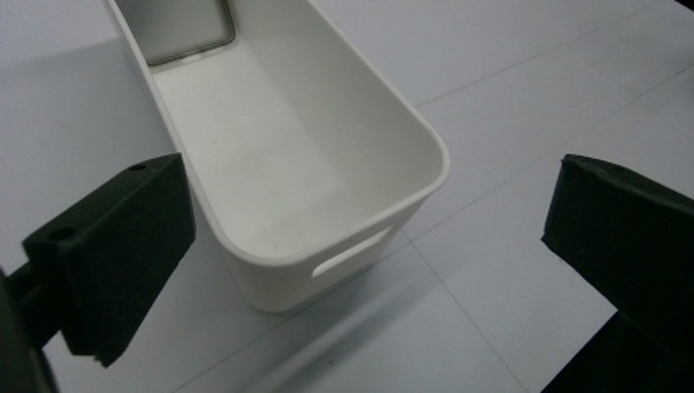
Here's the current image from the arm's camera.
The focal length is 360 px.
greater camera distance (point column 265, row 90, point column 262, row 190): point column 265, row 90
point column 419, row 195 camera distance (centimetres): 13.4
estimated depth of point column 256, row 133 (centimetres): 25.2
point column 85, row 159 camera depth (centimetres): 22.3
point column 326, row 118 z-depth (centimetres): 22.6
